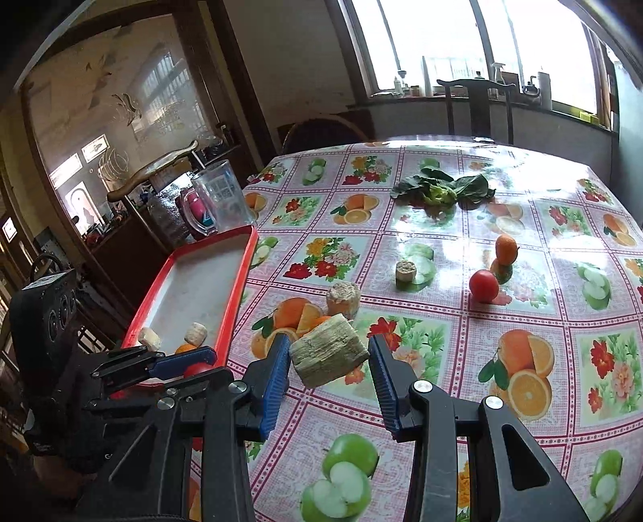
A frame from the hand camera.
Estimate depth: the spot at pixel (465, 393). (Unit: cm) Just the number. 16.5
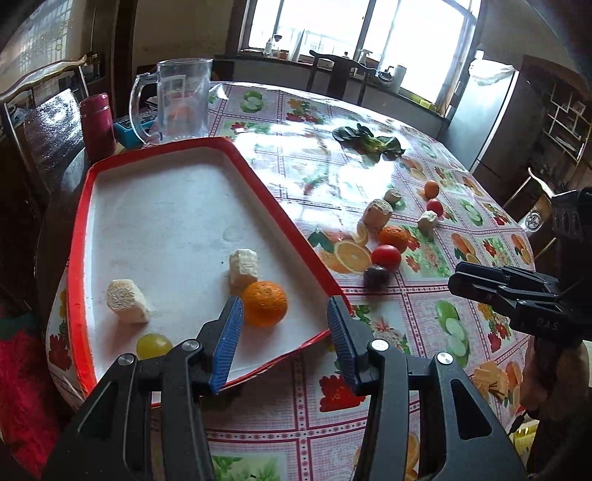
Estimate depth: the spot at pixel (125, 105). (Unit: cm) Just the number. 117.8
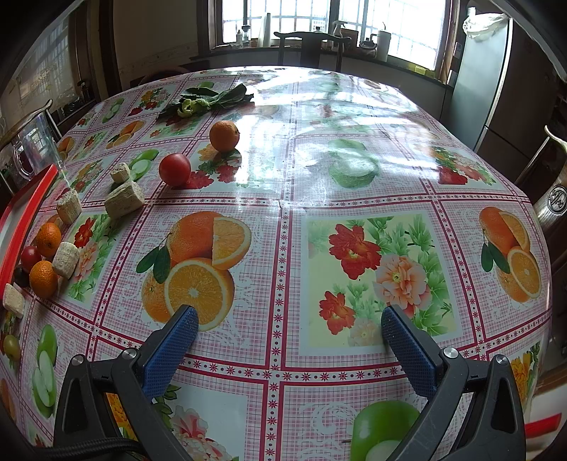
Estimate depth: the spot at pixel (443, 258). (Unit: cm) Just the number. 12.2
